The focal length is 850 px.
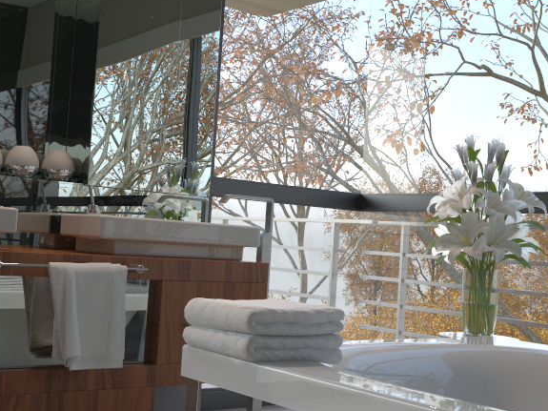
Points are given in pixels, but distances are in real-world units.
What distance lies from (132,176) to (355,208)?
1.36 m

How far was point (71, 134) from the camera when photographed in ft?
11.9

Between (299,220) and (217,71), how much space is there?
572cm

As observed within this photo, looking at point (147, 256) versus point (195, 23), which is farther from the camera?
point (195, 23)

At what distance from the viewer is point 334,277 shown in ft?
31.6

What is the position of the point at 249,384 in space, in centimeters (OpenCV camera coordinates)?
(-6, 43, 202)

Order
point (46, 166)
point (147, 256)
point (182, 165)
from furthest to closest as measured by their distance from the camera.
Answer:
1. point (182, 165)
2. point (46, 166)
3. point (147, 256)

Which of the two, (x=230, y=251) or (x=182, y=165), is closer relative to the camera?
(x=230, y=251)

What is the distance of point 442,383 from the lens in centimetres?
260

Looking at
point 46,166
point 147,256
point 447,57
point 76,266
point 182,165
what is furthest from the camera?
point 447,57

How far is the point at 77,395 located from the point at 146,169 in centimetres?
108

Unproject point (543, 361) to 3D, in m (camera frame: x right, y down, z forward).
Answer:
(0.84, 0.49, 2.67)

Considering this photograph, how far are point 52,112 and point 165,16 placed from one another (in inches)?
25.4

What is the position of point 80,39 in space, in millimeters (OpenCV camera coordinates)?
(-841, -720, 3645)

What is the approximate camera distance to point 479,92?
6250mm

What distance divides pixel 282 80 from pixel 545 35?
17494 mm

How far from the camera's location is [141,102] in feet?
11.9

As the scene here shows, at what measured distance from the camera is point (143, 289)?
126 inches

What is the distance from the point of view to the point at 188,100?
3.81 meters

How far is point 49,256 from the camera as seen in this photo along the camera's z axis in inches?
114

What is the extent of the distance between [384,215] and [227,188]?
43.6 ft

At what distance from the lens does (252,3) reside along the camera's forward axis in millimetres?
9851

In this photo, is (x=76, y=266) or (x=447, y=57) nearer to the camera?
(x=76, y=266)
